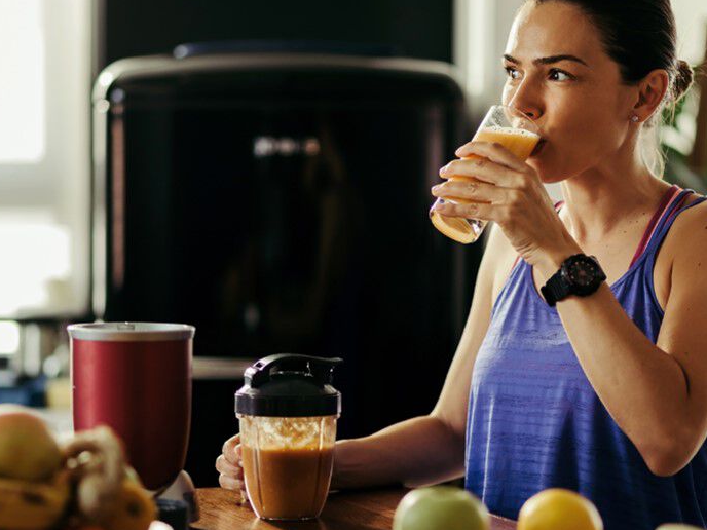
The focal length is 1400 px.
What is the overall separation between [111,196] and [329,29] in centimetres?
99

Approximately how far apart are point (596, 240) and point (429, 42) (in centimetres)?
212

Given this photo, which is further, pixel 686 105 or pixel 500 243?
pixel 686 105

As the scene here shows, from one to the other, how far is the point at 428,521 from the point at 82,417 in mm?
485

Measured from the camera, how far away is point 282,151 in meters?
3.30

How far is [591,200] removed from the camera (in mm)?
2072

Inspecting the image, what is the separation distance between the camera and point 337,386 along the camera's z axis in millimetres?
3216

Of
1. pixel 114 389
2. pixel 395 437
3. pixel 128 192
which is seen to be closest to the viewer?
pixel 114 389

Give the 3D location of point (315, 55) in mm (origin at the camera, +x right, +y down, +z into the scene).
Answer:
(-89, -497, 3337)

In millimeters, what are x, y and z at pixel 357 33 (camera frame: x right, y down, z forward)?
(10, -668, 4048)

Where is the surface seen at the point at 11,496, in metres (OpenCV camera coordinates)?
(-0.29, 0.19, 1.17)

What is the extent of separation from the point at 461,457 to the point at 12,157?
2453mm

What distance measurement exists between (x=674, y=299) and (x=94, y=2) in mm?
2516

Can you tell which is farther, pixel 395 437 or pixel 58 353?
pixel 58 353

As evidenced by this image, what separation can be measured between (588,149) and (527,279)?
8.5 inches

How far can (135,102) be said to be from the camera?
3316 millimetres

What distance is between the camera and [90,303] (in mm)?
3917

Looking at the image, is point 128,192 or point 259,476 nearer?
point 259,476

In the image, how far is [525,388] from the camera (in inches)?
77.4

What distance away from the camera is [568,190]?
2.11 metres

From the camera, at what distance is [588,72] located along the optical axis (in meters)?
1.95

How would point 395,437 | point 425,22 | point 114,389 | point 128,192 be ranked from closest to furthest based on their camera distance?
point 114,389 < point 395,437 < point 128,192 < point 425,22

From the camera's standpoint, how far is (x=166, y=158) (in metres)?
3.31
